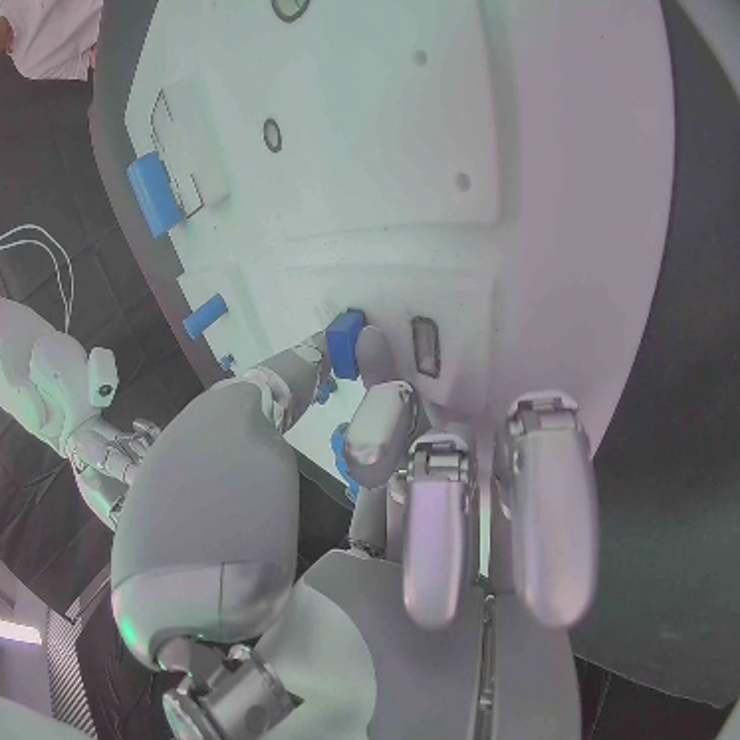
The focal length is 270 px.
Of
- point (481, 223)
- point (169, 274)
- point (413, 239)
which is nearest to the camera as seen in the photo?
point (481, 223)

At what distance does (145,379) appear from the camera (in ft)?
2.782

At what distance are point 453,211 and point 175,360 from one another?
4.046ft

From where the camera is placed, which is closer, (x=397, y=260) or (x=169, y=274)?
(x=397, y=260)

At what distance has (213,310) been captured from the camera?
7.77 inches

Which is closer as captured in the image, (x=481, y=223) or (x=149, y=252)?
(x=481, y=223)

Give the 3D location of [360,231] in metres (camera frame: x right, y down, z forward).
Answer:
(-0.004, -0.048, 0.111)

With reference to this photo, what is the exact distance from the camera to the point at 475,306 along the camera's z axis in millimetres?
89

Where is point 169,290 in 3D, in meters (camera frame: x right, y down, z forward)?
(-0.346, -0.121, 0.384)

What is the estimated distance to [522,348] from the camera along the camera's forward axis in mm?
93

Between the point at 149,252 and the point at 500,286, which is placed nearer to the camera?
the point at 500,286

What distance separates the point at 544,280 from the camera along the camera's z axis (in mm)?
76

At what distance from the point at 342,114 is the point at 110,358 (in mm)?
347

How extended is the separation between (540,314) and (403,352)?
59mm

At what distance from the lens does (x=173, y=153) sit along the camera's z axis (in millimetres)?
129

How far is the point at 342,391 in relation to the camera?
0.192m

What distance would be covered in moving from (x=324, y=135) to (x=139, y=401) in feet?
3.901

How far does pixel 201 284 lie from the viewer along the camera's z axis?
220 mm

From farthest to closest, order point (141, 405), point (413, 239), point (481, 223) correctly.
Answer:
point (141, 405), point (413, 239), point (481, 223)

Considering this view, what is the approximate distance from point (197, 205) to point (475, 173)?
0.517 ft

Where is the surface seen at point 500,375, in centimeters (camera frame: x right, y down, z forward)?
(5.4, 0.1, 10.5)

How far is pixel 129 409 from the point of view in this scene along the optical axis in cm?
78.8

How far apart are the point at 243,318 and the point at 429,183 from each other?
0.173 m
